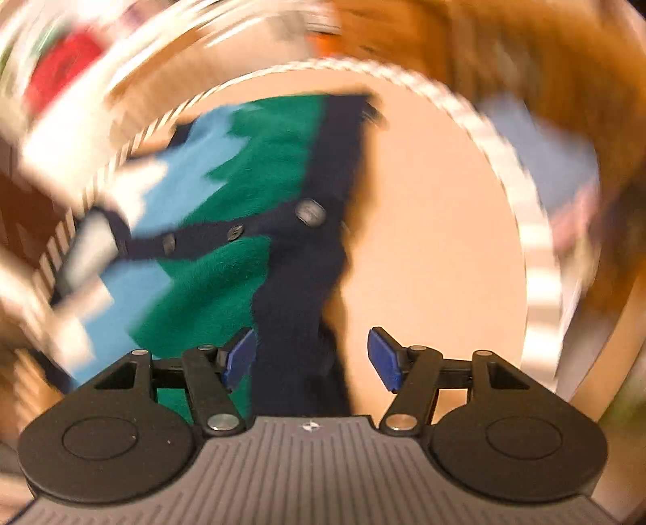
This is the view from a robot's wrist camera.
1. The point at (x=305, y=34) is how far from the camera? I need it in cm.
116.5
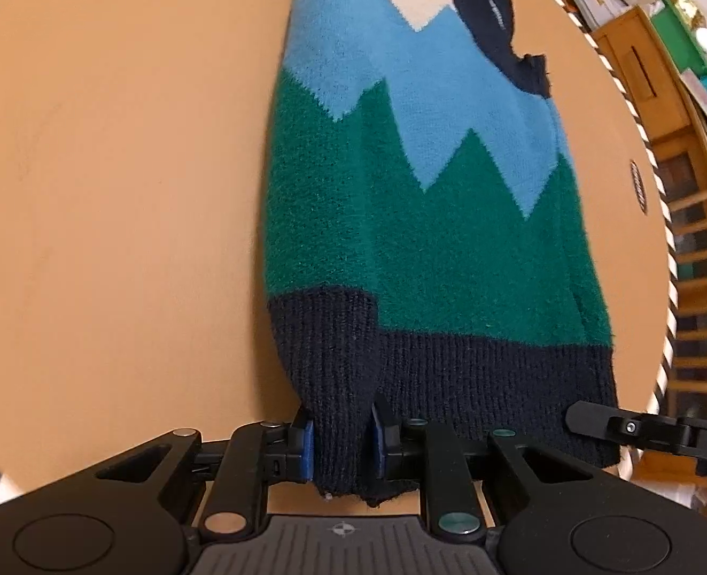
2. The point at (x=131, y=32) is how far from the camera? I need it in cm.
21.3
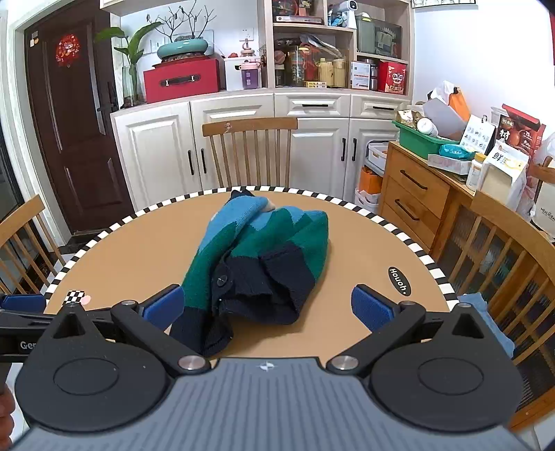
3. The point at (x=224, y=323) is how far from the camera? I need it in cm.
39.2
